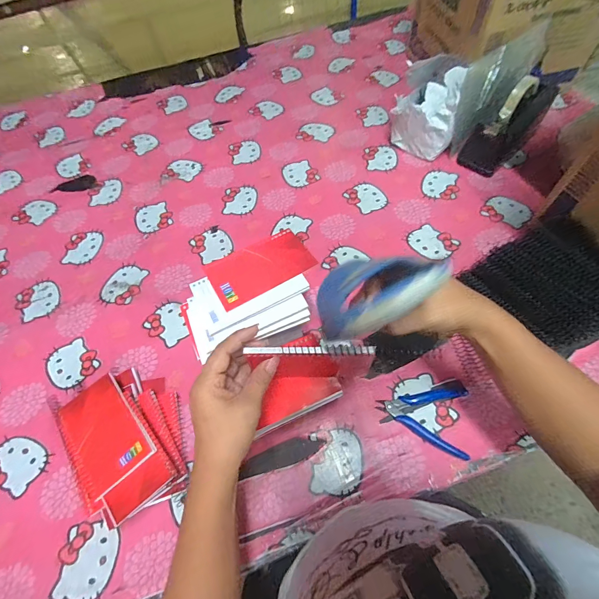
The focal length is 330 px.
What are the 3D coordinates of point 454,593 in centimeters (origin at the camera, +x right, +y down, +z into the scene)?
(8.1, 15.3, 17.1)

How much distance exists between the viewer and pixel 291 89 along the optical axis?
872 mm

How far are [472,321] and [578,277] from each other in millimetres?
274

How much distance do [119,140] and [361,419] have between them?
852 millimetres

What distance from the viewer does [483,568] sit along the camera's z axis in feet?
0.579

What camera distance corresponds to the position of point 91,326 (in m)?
0.555

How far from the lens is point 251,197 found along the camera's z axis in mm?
682

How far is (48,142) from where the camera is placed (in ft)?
2.703

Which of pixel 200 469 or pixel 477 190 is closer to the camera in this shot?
pixel 200 469

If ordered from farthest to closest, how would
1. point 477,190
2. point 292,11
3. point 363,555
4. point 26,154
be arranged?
1. point 292,11
2. point 26,154
3. point 477,190
4. point 363,555

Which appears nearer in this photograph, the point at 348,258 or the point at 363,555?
the point at 363,555

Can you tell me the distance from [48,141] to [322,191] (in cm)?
71.3

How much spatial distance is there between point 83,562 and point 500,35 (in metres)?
1.075

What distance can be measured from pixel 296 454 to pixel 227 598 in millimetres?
182

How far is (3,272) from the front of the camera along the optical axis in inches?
24.63

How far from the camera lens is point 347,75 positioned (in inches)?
35.01

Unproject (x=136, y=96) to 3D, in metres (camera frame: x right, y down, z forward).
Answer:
(-0.447, -0.555, 0.901)

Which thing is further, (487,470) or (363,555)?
(487,470)

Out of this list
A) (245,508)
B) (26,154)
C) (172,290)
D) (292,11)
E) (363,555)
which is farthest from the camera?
(292,11)

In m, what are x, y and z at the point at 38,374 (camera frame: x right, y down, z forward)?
(-0.413, 0.119, 0.521)

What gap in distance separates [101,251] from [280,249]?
0.413 metres

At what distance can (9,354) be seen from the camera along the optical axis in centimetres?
54.0

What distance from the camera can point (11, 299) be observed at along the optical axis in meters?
0.588
